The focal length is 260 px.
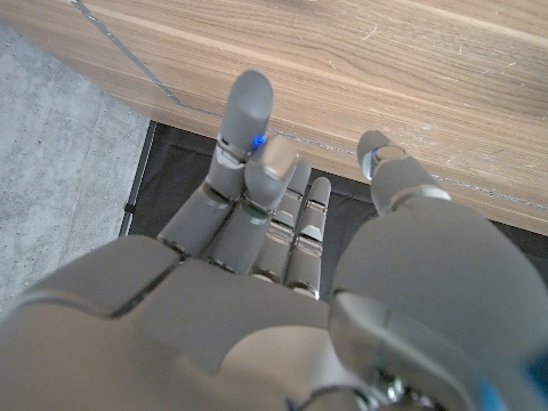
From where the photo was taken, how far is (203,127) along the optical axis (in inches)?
26.74

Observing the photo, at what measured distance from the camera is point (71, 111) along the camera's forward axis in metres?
0.583

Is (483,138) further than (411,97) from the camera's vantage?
Yes

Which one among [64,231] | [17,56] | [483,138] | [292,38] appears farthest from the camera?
[64,231]

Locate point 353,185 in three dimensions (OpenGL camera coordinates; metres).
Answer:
(0.243, 0.055, -0.767)

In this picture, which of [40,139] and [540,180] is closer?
[540,180]

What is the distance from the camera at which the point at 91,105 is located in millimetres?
630

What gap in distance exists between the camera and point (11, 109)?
0.474m

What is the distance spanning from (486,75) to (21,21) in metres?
0.592

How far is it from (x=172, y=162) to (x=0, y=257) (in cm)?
43.4

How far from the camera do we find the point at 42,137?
0.536 meters

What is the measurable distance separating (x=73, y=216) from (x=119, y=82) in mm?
339

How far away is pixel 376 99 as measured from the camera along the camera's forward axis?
0.976 feet

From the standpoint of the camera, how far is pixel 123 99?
0.659 meters

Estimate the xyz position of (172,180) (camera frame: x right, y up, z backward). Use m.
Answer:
(-0.316, 0.070, -0.822)

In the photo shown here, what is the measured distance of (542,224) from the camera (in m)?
0.604

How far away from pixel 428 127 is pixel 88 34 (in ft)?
1.540

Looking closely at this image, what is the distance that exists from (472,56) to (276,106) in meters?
0.263

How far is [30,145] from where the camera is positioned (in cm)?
51.8

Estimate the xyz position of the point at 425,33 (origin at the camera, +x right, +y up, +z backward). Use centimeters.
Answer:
(11.3, 11.7, -18.8)

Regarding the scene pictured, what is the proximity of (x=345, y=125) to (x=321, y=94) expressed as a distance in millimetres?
86

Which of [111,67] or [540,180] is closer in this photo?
[540,180]

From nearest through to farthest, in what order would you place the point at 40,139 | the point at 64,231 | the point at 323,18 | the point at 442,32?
the point at 442,32 → the point at 323,18 → the point at 40,139 → the point at 64,231
